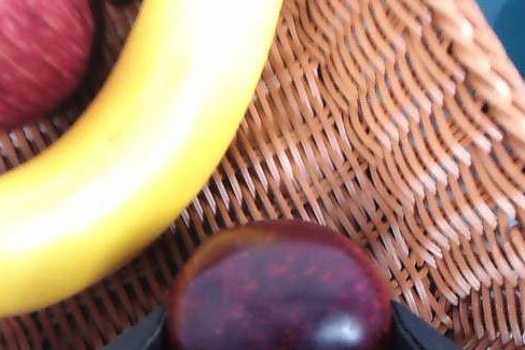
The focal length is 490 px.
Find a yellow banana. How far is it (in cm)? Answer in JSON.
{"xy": [22, 240], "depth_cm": 12.3}
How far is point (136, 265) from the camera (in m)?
0.172
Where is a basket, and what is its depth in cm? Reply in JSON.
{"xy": [394, 129], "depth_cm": 16.9}
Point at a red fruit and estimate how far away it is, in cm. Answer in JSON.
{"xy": [278, 326], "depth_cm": 10.3}
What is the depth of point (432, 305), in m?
0.175
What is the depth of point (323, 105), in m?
0.191
